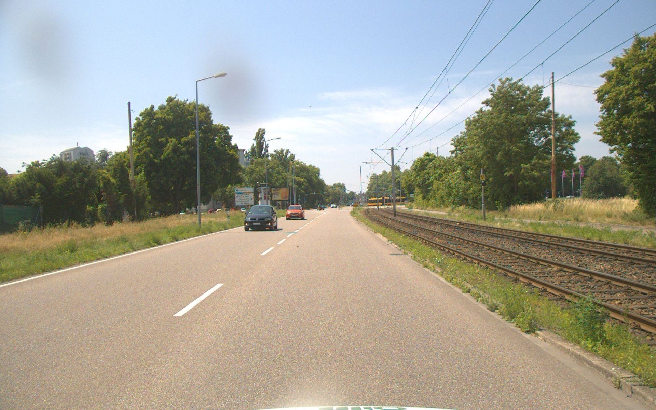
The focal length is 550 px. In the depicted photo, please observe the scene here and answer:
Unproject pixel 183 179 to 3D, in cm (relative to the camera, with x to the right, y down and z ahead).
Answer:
(-2107, -299, 7755)

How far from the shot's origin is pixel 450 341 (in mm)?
6347

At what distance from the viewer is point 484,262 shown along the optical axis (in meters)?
14.0

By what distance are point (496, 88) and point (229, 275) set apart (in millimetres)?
47881

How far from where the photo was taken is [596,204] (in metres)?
48.2

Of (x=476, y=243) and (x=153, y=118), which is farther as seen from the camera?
(x=153, y=118)

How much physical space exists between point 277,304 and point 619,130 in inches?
1065

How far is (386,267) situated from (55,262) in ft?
27.5

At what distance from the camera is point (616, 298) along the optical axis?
353 inches

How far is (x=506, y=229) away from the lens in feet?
91.9

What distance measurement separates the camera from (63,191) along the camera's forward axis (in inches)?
1400

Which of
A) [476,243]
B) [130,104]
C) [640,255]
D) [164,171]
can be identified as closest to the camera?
[640,255]

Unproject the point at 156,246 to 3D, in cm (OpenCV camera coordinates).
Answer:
(-670, 163, 2095)

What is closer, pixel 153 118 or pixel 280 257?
pixel 280 257

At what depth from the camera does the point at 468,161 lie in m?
61.9

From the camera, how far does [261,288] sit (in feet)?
33.1

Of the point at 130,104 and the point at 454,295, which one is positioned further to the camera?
the point at 130,104

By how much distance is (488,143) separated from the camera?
5390 centimetres

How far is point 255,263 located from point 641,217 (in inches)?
966

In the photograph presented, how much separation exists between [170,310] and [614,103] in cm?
2868

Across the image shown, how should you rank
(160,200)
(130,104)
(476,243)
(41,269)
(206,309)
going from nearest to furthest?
(206,309)
(41,269)
(476,243)
(130,104)
(160,200)

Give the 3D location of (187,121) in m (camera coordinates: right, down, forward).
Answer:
(-18.57, -9.76, 69.99)

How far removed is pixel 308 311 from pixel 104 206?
129ft
